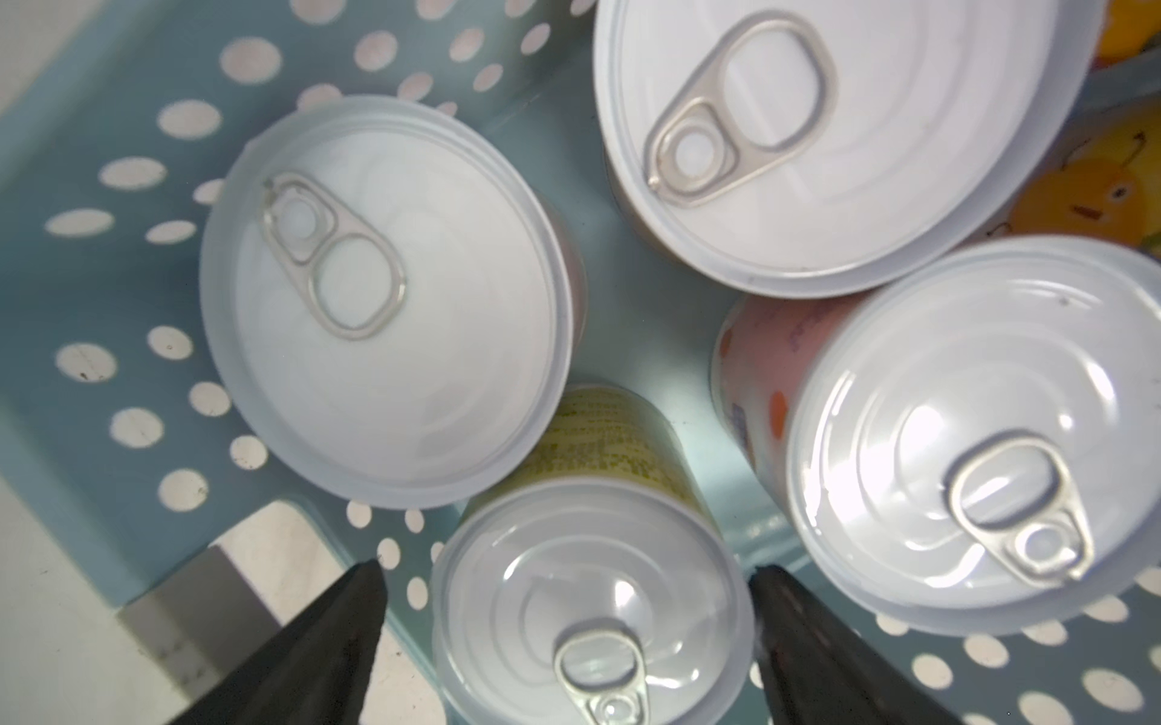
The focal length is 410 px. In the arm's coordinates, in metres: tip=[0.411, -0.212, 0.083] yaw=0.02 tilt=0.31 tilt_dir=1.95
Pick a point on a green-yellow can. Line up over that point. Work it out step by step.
Green-yellow can: pixel (591, 603)
Going straight down, the gripper lands at: (570, 587)
Error right in the image ≈ 0.005 m
Error up in the image ≈ -0.001 m
Image right, in the arm's axes = (cos(yaw), sin(yaw)) = (cos(0.02), sin(0.02)) = (1.000, 0.020)
Image up, in the arm's axes = (-sin(yaw), cos(yaw)) = (-0.020, 1.000)
Move = error right × image right + error up × image up = 0.005 × (1.000, 0.020) + (-0.001) × (-0.020, 1.000) = (0.005, -0.001) m
Goal = tip + move = (0.411, -0.212) + (0.005, -0.001) = (0.416, -0.213) m
Length of the move = √(0.005² + (-0.001)²) = 0.005 m
Already lined up (within 0.02 m)? 0.005 < 0.02, so yes
